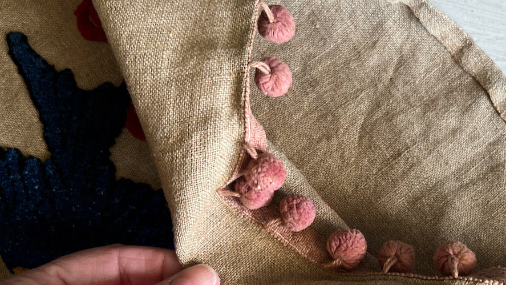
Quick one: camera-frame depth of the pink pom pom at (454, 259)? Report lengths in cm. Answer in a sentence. Relative to the camera, the pink pom pom at (454, 259) sits at a depth of 30.0 centimetres.
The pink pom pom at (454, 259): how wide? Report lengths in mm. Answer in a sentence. Width-wise, the pink pom pom at (454, 259) comes in at 14 millimetres.
